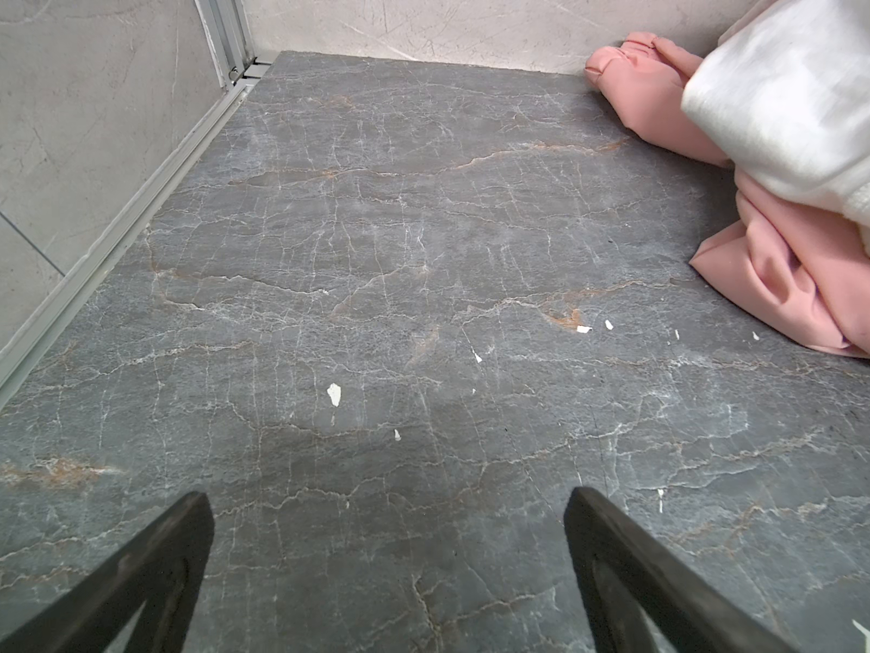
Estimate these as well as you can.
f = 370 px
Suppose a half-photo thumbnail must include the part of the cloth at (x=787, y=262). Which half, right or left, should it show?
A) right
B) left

A

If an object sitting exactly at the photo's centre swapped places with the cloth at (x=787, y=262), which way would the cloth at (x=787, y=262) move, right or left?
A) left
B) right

A

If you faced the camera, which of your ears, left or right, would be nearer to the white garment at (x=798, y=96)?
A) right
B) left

B

